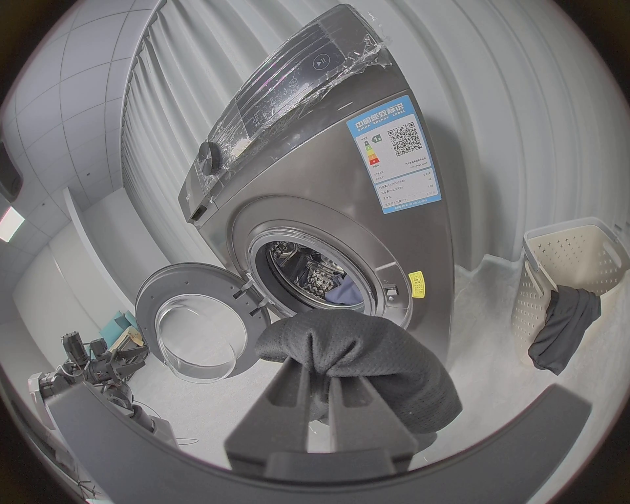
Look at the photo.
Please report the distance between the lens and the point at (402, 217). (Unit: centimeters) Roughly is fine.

18 cm.

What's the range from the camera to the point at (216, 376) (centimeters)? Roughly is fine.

42 cm.

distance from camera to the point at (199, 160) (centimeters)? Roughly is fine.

26 cm.

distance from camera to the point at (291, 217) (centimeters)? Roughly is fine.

27 cm.

